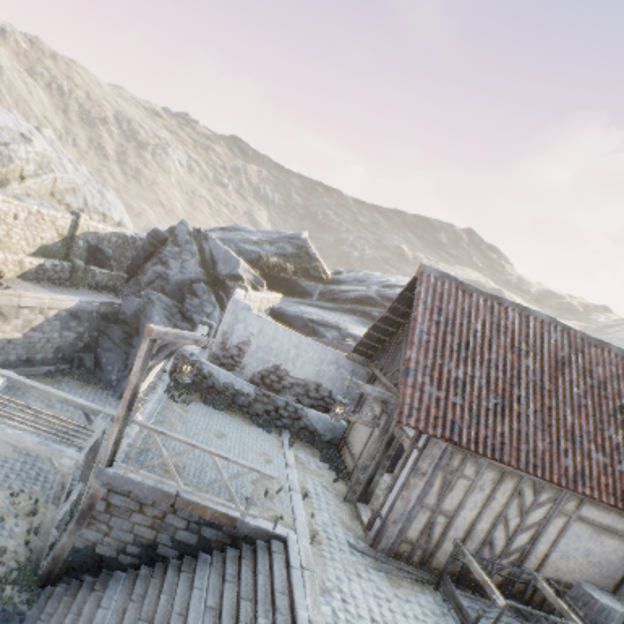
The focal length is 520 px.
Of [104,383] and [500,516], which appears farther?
[104,383]

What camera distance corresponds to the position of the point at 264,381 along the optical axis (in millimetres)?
16823

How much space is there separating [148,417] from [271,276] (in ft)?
64.0

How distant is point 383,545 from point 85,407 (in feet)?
25.8

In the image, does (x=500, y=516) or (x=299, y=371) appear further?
(x=299, y=371)

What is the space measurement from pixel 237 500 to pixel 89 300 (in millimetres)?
15311

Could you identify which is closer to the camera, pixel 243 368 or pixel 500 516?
pixel 500 516

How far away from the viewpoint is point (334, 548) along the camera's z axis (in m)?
10.3

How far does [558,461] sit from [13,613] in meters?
11.5

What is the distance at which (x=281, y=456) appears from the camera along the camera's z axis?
14092 mm

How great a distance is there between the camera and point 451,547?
36.1ft

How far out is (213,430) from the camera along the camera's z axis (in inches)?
543

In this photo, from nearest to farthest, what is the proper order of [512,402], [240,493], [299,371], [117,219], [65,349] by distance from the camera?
1. [240,493]
2. [512,402]
3. [299,371]
4. [65,349]
5. [117,219]

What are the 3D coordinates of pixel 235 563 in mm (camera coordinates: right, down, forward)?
(-1482, 4948, 9496)

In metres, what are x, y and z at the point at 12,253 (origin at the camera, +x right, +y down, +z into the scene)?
(-12.87, -2.50, 21.30)

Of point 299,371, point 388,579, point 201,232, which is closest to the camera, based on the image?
point 388,579

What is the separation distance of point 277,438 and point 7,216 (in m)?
14.8

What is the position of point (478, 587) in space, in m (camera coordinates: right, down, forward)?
(3.63, 6.05, 11.16)

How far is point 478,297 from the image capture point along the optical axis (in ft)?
43.4

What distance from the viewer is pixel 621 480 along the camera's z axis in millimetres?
11516

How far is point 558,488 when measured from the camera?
434 inches

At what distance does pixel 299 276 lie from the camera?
110 ft

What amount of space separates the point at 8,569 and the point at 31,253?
53.4ft
